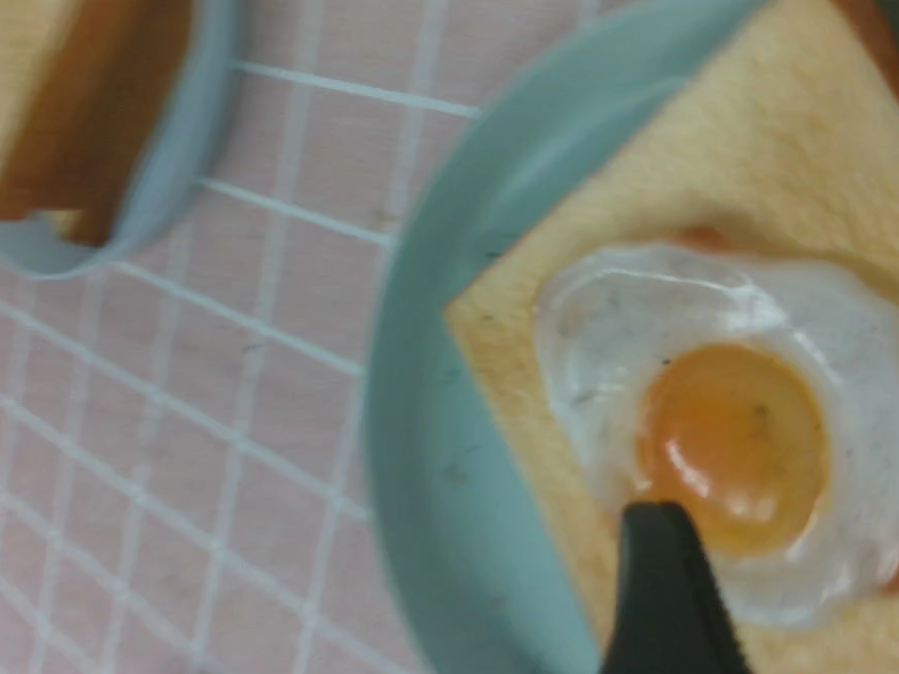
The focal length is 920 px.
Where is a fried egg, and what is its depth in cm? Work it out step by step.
Pixel: (746, 402)
Endpoints: (668, 243), (847, 601)
Size in the image = sqrt((847 - 668)**2 + (601 - 243)**2) = 400 px
Actual size ~ 7.1 cm
Depth = focal length * actual size / size in the image = 920 * 7.1 / 400 = 16.3 cm
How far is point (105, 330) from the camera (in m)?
0.37
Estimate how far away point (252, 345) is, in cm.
31.5
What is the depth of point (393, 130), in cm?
27.1
